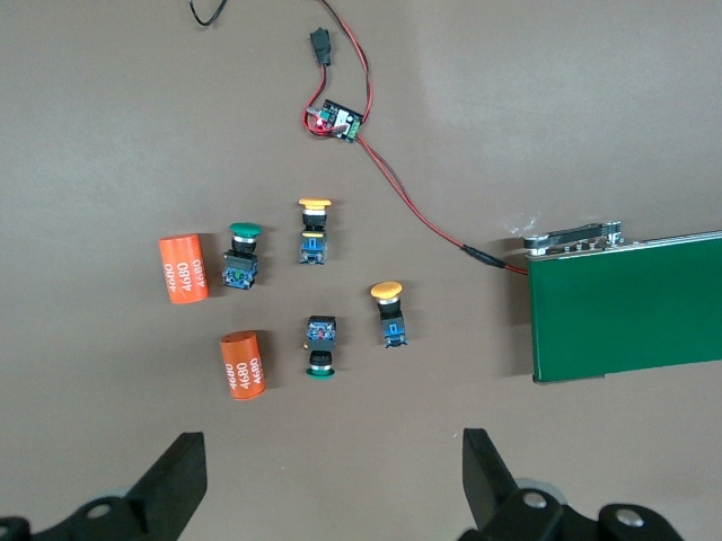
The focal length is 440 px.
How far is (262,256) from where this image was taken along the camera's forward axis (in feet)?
1.85

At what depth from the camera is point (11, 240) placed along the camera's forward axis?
560 mm

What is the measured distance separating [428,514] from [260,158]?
0.56 metres

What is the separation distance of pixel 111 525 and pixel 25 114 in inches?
24.04

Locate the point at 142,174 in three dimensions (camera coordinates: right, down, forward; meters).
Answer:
(-0.277, -0.127, 0.542)

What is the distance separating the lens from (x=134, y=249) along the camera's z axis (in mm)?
564

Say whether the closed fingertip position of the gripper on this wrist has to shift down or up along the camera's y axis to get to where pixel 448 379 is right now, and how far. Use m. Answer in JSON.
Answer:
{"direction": "down", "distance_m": 0.080}

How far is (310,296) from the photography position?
0.58 metres

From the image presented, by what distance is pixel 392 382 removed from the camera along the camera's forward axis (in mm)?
598

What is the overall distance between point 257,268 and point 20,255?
30.9 centimetres

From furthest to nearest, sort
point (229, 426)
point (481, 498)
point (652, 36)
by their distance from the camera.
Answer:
point (229, 426) → point (652, 36) → point (481, 498)

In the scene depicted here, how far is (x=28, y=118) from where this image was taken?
1.730 feet

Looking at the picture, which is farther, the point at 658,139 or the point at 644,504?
the point at 644,504

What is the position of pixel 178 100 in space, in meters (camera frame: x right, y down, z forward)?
(-0.223, -0.210, 0.522)

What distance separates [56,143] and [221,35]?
0.24 m

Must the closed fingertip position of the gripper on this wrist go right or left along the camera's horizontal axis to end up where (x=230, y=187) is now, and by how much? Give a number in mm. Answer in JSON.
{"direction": "left", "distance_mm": 157}

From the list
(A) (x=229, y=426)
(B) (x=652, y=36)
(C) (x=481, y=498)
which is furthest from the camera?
(A) (x=229, y=426)

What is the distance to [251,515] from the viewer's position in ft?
2.12

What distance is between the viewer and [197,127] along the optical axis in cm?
52.9

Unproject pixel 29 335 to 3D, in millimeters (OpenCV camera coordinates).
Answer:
(-454, 81, 587)

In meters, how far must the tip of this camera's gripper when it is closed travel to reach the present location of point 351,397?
0.45

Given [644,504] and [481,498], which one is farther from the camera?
[644,504]

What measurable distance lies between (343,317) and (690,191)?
464mm

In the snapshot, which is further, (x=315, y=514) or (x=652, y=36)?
(x=315, y=514)

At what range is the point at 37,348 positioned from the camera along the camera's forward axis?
1.939ft

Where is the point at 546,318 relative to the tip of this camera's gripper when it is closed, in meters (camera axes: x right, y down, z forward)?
(0.221, -0.012, 0.341)

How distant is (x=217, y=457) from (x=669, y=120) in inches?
29.12
